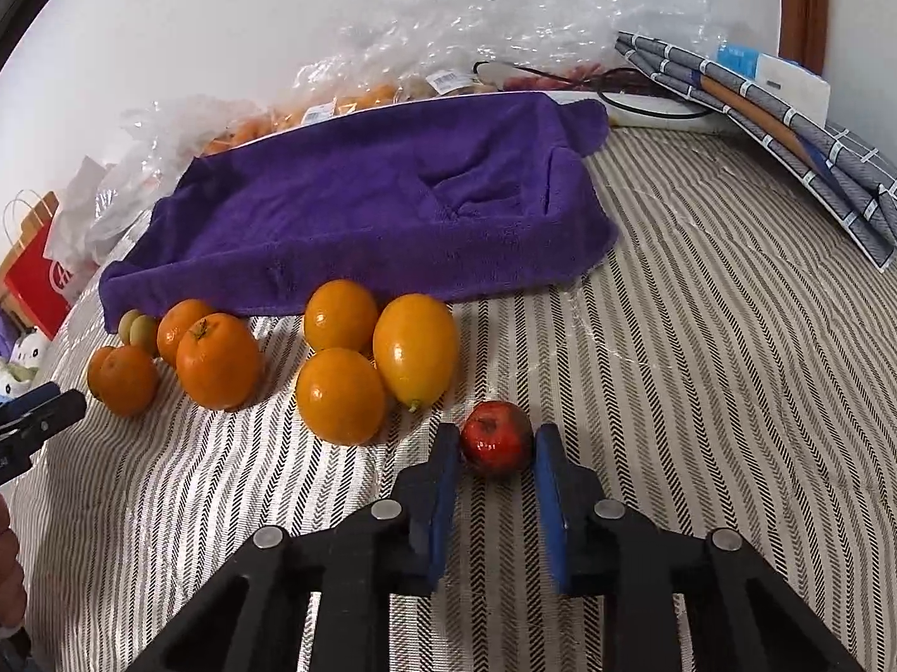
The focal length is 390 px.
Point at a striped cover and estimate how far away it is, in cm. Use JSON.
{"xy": [737, 373], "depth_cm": 13.6}
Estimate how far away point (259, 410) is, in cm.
14.3
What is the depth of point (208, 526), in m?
0.108
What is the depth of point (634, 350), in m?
0.148
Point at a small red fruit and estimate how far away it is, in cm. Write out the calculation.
Pixel: (498, 430)
Opposite edges: (496, 401), (496, 476)
Size in the image = 476 - 401 = 75 px
Actual size: about 2.4 cm
Depth = focal length * actual size / size in the image = 390 * 2.4 / 75 = 12.5 cm
